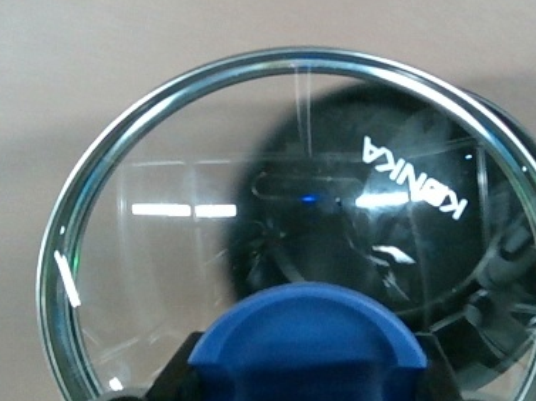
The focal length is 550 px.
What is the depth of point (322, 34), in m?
0.33
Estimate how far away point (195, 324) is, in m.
0.30
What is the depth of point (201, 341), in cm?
13.2
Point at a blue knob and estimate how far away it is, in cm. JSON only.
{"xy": [309, 373], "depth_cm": 13.7}
